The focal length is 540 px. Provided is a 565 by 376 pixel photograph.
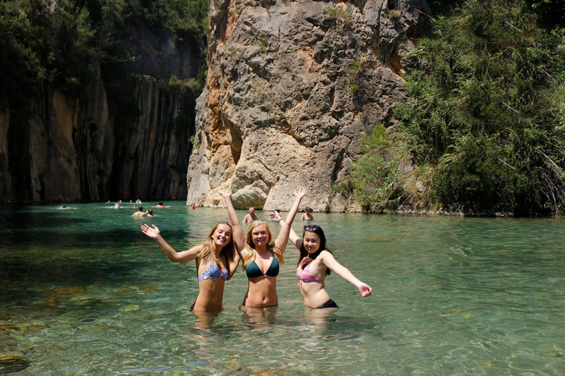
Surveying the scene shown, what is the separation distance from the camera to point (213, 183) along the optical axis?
33.0 metres

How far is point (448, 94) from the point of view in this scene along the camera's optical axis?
2386cm

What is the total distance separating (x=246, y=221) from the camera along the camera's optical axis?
17.1m

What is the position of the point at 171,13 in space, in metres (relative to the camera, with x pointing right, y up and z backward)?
(-10.94, 17.15, -52.94)

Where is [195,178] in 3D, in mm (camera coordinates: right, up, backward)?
(-5760, 608, -35625)

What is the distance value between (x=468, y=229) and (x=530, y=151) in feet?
24.1

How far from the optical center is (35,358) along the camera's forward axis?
4578 mm

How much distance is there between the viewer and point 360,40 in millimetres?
28234

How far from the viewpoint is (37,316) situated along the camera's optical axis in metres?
5.93

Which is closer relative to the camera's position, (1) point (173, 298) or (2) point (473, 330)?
(2) point (473, 330)

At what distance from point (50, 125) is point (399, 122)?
25.3 meters

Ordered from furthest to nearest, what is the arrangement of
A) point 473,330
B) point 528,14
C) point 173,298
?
1. point 528,14
2. point 173,298
3. point 473,330

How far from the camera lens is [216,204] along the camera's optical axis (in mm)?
32250

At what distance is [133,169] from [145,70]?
32.6 feet

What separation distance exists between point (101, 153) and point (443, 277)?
39586mm

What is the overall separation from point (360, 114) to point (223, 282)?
22.8m

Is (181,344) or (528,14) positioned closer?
(181,344)

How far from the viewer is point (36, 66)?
35.8 m

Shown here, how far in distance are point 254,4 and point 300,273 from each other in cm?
2747

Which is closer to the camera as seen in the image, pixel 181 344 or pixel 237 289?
pixel 181 344

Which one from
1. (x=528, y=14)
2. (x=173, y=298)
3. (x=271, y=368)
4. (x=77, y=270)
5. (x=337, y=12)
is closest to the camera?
(x=271, y=368)

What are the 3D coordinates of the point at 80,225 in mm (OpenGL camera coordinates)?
(-6659, -1249, -17781)

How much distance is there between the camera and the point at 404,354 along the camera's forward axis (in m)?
4.62
